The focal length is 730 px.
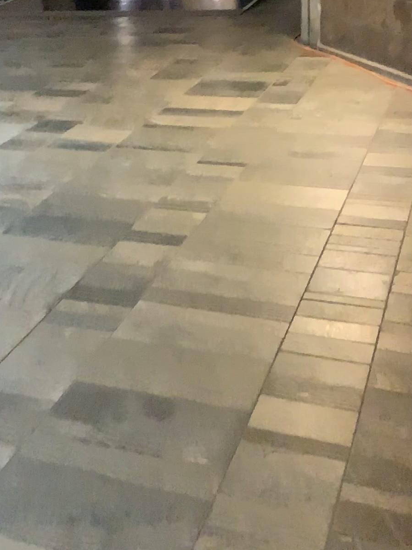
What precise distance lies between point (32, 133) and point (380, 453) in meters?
3.39

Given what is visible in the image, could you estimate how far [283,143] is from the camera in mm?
4243

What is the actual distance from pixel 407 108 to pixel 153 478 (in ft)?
11.3

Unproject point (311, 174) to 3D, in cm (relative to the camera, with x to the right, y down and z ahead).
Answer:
(55, -53, 381)

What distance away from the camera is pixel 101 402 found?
2.32m

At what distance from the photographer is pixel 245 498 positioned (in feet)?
6.39

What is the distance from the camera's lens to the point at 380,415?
2194mm

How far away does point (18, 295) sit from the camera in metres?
2.93

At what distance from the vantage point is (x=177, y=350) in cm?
254

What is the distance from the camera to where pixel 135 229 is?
336 centimetres

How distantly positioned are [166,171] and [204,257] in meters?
1.02

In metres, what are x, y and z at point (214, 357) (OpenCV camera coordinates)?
(0.03, 0.28, 2.50)

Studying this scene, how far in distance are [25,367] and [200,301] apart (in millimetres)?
699

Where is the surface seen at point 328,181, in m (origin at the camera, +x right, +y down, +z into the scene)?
(0.63, -0.48, 3.72)

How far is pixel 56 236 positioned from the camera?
336 cm

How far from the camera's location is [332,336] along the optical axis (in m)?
2.56
